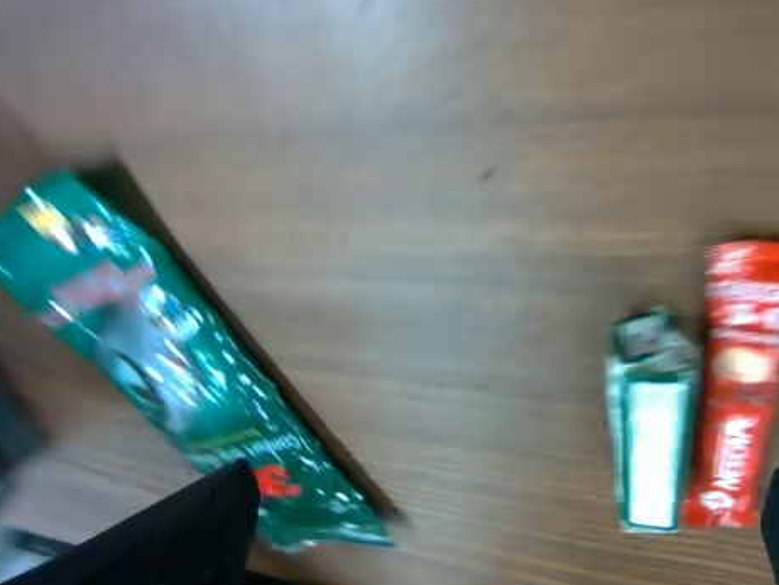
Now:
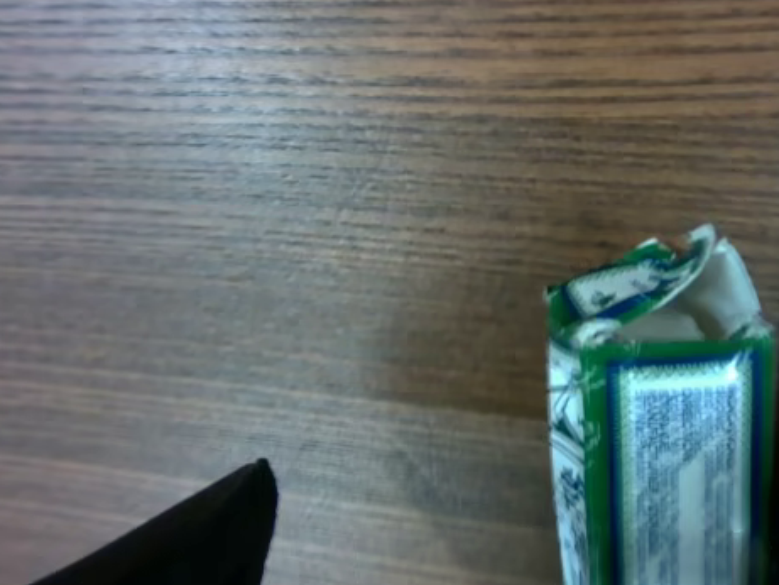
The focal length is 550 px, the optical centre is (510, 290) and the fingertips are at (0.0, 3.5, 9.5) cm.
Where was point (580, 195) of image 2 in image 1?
[594, 284]
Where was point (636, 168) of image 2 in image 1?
[619, 274]
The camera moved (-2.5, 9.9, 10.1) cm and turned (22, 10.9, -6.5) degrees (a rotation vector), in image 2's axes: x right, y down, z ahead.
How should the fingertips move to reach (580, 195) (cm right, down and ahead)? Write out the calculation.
Same point in image 1: (594, 284)
Lens distortion: small
With the camera's turn undone = (594, 284) rotated by (-22, -10.9, 6.5) degrees = (477, 509)
Parallax in y = 509 - 195 = 314 px
Pixels from centre = 509 - 290 = 219 px
Depth = (focal length * move down - pixels from centre * move ahead) / parallax = (550 * 9.9 - 219 * 10.1) / 314 = (5445 - 2211.9) / 314 = 3233.1 / 314 = 10.3 cm
Right of the camera = (x - centre x) * depth / focal length = (580 - 510) * 10.3 / 550 = 1.3 cm
Down from the camera = (y - centre y) * depth / focal length = (195 - 290) * 10.3 / 550 = -1.8 cm
From the fingertips = (right, down, depth) - fingertips = (1.3, -1.8, 10.3) - (0.0, 3.5, 9.5) = (1.3, -5.3, 0.8) cm
Between the fingers? no
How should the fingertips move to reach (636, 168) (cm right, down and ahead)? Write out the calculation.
Same point in image 1: (619, 274)
Lens distortion: small
With the camera's turn undone = (619, 274) rotated by (-22, -10.9, 6.5) degrees = (504, 499)
Parallax in y = 499 - 168 = 331 px
Pixels from centre = 499 - 290 = 209 px
Depth = (focal length * move down - pixels from centre * move ahead) / parallax = (550 * 9.9 - 209 * 10.1) / 331 = (5445 - 2110.9) / 331 = 3334.1 / 331 = 10.1 cm
Right of the camera = (x - centre x) * depth / focal length = (636 - 510) * 10.1 / 550 = 2.3 cm
Down from the camera = (y - centre y) * depth / focal length = (168 - 290) * 10.1 / 550 = -2.2 cm
From the fingertips = (right, down, depth) - fingertips = (2.3, -2.2, 10.1) - (0.0, 3.5, 9.5) = (2.3, -5.7, 0.6) cm
Between the fingers? no
